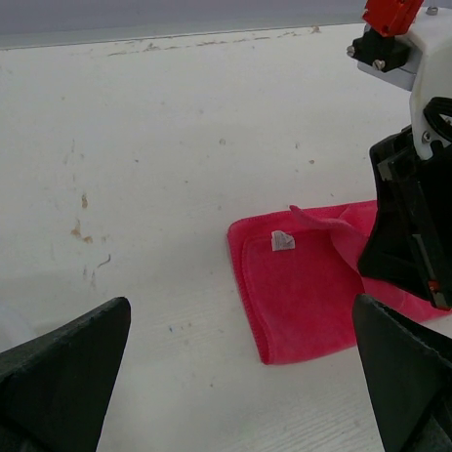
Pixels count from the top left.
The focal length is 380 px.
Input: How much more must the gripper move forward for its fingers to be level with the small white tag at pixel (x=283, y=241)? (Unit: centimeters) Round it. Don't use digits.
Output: Nineteen centimetres
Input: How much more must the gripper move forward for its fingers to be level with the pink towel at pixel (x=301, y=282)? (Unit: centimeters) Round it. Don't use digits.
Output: Fifteen centimetres
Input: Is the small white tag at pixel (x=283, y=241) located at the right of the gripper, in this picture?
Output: Yes
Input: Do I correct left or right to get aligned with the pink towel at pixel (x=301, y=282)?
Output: Right
